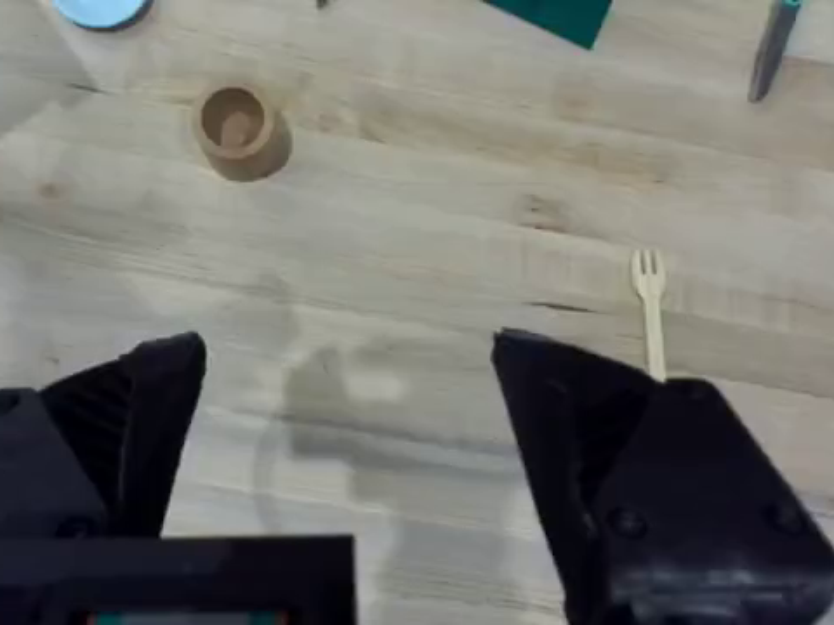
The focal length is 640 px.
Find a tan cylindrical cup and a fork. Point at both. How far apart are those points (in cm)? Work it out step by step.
Tan cylindrical cup: at (242, 131), depth ≈ 46.8 cm
Fork: at (647, 268), depth ≈ 49.7 cm
Difference across the image ≈ 32.7 cm
Depth difference = 49.7 - 46.8 = 2.9 cm
Total distance = √(difference across the image² + depth difference²) = √(32.7² + 2.9²) = 32.8 cm
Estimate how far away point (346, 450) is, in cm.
47.7
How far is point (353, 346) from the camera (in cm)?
48.4
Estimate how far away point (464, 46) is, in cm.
51.0
